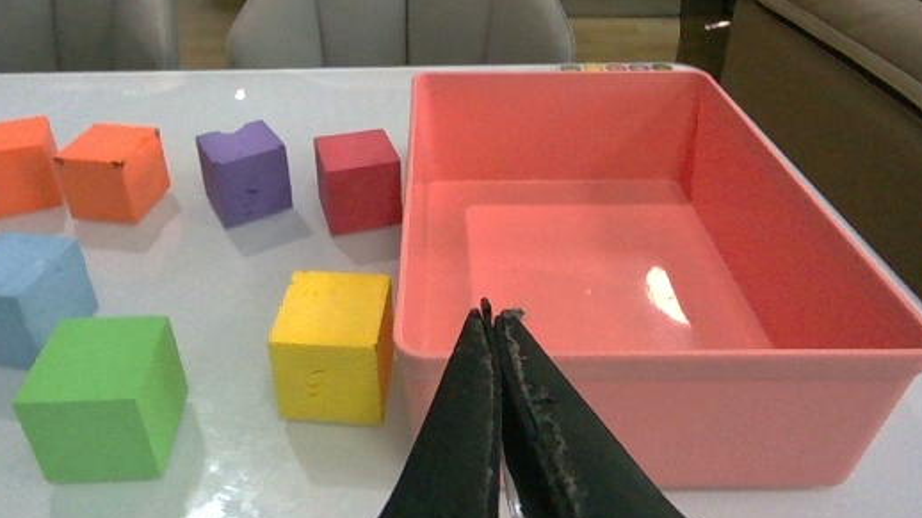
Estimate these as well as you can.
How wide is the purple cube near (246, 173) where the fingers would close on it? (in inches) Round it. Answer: 3 inches
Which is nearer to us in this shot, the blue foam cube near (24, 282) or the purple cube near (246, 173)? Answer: the blue foam cube
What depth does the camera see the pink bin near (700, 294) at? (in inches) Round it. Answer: 20 inches
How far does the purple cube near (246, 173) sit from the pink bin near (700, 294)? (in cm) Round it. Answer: 35 centimetres
